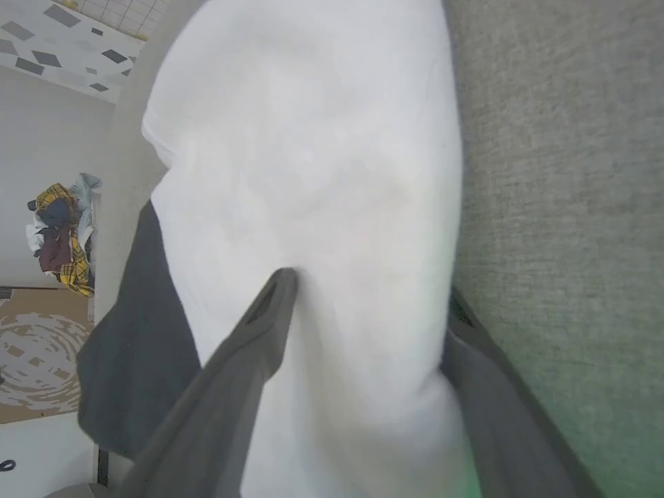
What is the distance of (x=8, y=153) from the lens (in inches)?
56.08

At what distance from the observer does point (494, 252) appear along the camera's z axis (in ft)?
0.28

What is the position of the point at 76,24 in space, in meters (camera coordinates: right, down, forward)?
(-0.811, -0.714, 1.079)

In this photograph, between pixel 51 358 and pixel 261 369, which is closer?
pixel 261 369

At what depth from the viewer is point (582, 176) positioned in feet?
0.24

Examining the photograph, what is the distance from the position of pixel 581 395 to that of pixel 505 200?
48 millimetres

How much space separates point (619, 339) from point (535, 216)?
3.2 cm

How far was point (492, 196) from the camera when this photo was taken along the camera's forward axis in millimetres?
88

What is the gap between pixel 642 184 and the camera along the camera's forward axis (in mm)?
65

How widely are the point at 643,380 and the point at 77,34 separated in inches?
62.10

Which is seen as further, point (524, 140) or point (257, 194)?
point (257, 194)

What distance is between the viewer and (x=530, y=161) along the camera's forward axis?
3.21 inches

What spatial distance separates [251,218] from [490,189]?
0.09 meters

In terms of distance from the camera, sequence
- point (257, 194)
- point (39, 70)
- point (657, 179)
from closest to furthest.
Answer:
1. point (657, 179)
2. point (257, 194)
3. point (39, 70)

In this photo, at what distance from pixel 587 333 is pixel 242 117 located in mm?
136

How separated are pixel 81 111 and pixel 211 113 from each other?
1880mm

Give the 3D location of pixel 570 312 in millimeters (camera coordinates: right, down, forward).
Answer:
(54, 15, 75)

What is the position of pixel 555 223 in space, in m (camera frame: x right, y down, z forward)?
(0.052, -0.006, 0.077)

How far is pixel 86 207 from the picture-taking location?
4.484 ft

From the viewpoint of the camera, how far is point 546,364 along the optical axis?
78mm

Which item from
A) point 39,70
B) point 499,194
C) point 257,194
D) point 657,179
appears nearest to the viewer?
point 657,179

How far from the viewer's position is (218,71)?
145mm

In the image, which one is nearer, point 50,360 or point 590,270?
point 590,270
